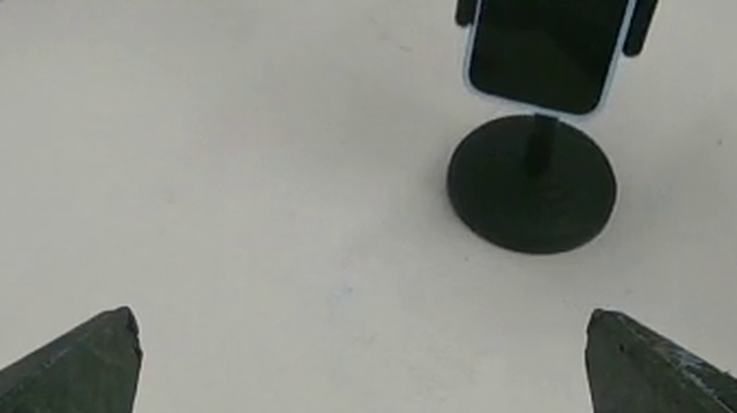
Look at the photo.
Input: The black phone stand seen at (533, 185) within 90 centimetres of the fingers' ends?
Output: yep
